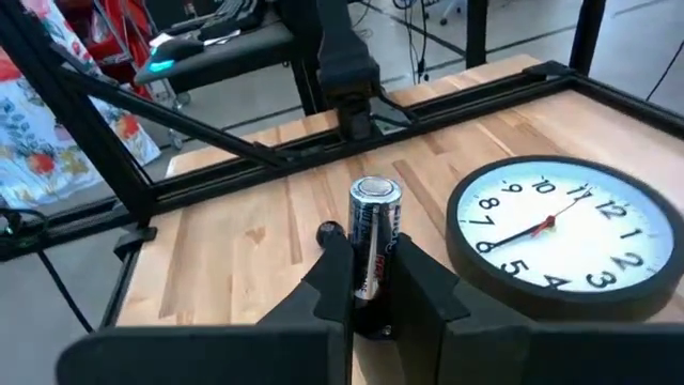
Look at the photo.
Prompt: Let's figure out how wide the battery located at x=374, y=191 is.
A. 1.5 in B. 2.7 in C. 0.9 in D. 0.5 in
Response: D.

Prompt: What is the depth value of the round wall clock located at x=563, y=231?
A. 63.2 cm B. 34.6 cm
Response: B.

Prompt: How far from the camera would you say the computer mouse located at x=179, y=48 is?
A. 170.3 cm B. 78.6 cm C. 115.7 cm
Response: B.

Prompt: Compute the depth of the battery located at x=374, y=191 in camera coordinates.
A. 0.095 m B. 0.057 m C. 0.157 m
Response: A.

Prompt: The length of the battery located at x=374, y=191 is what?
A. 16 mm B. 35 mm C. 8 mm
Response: B.

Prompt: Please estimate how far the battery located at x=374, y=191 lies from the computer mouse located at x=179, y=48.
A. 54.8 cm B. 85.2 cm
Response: B.

